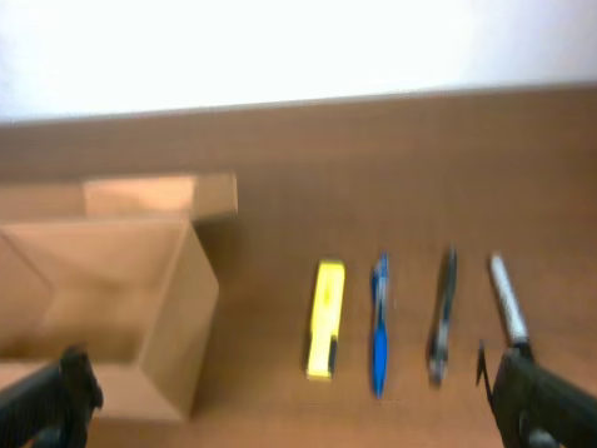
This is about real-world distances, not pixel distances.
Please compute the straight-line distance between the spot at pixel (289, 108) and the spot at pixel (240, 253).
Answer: Around 11.0in
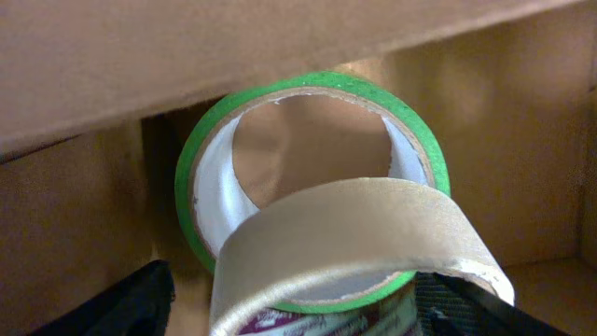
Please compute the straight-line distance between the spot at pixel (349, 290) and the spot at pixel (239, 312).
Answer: Around 2.1in
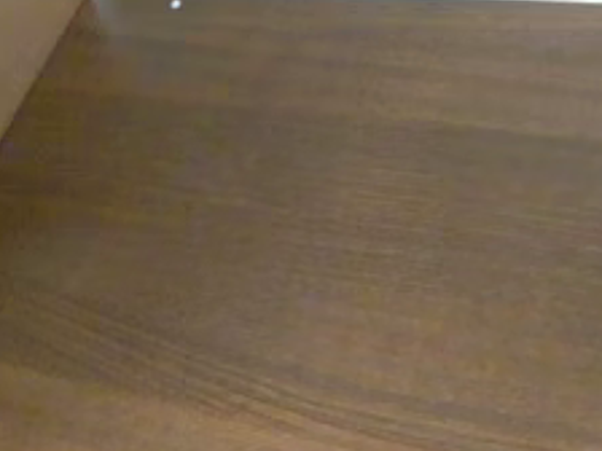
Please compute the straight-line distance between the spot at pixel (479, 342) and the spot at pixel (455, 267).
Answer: Around 2.5in
